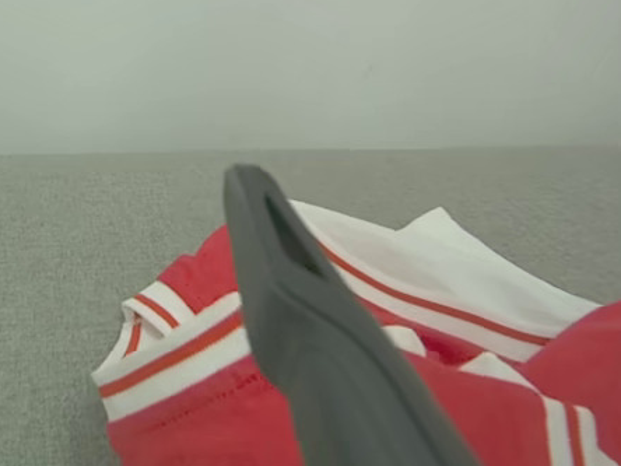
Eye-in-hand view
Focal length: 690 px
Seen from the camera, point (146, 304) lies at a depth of 26 cm.
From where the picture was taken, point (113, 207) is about 34 cm away.
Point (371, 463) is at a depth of 7 cm.
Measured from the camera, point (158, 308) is 26 cm away.
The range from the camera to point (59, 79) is 51 cm.
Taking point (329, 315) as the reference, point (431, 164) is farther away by 39 cm.
